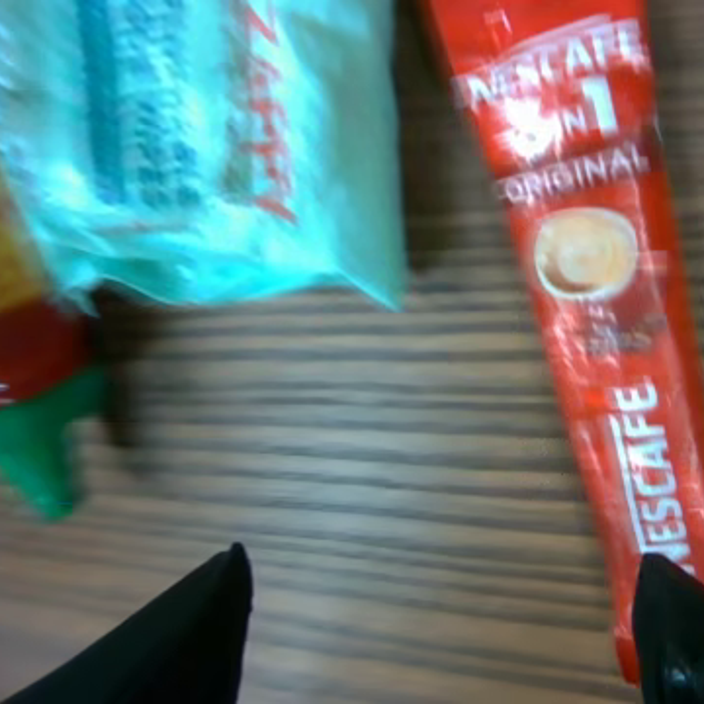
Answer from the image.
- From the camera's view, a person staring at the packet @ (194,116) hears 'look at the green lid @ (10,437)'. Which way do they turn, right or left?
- Left
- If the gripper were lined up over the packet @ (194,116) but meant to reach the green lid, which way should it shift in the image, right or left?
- Left
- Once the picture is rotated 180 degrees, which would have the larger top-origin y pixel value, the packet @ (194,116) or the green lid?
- The packet
